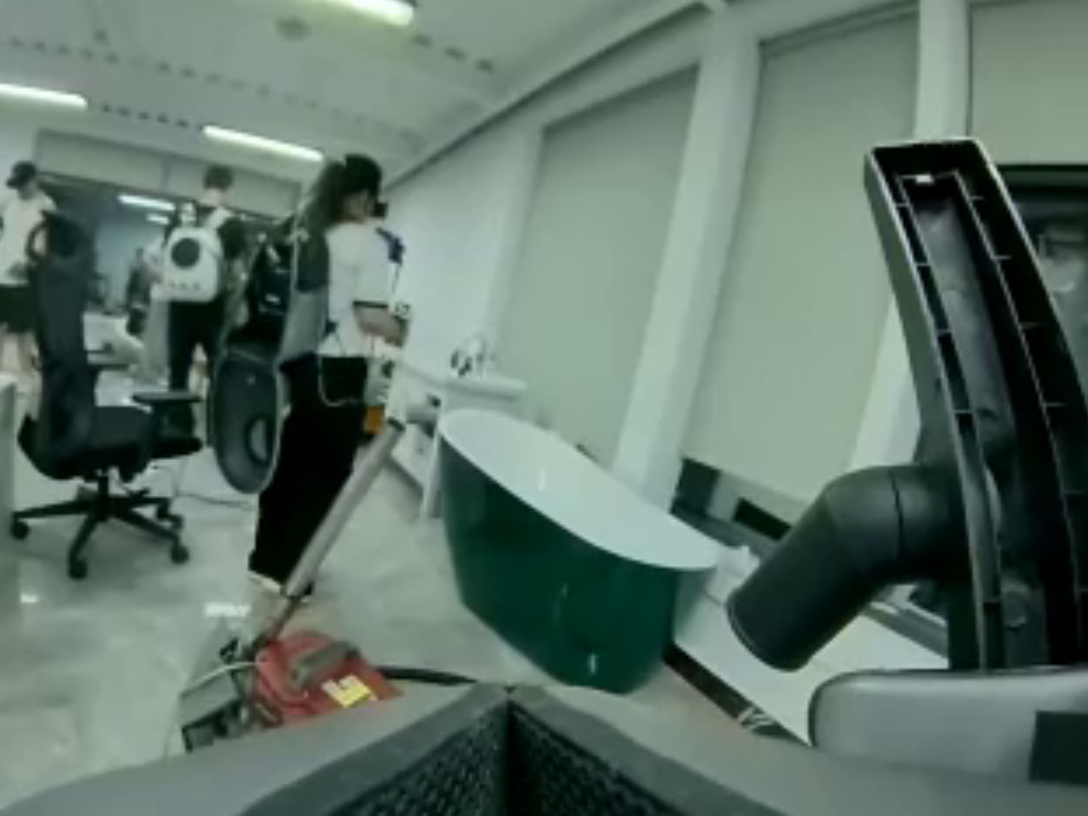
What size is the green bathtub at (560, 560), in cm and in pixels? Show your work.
Real span: about 99.2 cm
Opposite edges: (435, 474), (669, 635)
Span in pixels = sqrt((669 - 435)^2 + (635 - 474)^2) = 284 px
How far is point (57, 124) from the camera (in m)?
3.941
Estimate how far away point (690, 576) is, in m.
1.487
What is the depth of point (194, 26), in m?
2.983
